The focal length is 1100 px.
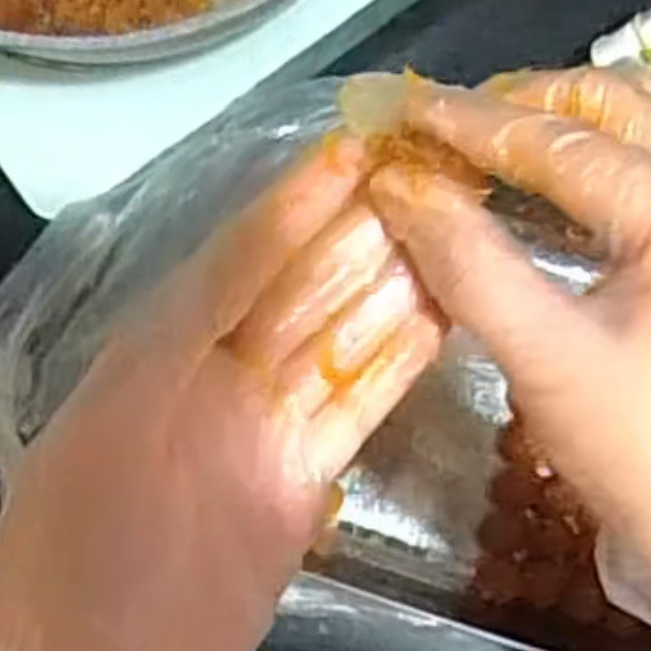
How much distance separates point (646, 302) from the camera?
0.815 ft

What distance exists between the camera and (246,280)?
262mm

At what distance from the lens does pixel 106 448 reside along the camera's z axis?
0.240m

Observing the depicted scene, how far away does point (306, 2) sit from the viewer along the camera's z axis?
1.684ft

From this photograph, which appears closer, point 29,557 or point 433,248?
point 29,557

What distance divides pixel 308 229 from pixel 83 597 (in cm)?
10.6

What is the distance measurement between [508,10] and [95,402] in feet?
1.287

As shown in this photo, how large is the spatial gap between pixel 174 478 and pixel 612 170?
0.398 ft

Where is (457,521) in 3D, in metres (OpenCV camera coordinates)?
(0.061, 0.090, 0.514)

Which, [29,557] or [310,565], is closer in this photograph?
[29,557]

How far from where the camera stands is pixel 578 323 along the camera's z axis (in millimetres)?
254

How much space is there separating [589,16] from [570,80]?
0.304 metres

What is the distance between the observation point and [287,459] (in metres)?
0.280

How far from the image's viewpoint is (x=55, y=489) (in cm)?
23.7

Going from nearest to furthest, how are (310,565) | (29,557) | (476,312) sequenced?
(29,557)
(476,312)
(310,565)

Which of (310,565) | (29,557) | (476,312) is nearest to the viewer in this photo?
(29,557)

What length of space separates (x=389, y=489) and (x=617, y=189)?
29.1cm

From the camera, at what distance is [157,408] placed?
0.245 meters

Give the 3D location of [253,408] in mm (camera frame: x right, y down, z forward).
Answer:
(-18, 21, 278)

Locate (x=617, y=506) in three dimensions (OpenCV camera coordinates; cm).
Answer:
(6.7, 4.2, 25.8)

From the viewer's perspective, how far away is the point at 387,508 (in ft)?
1.693

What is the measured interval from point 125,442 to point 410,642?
0.295 m

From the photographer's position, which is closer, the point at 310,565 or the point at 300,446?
the point at 300,446
